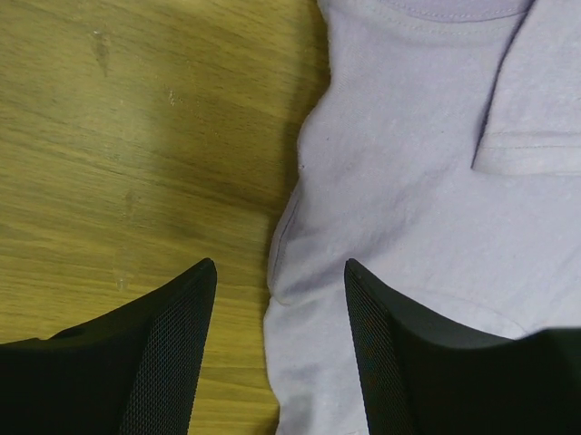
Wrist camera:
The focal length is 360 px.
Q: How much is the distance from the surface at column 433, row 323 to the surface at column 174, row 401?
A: 7.2 centimeters
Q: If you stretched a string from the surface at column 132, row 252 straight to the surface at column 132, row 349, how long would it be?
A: My estimate is 9.8 centimeters.
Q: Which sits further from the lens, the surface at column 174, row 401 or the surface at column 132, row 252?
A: The surface at column 132, row 252, I'd say.
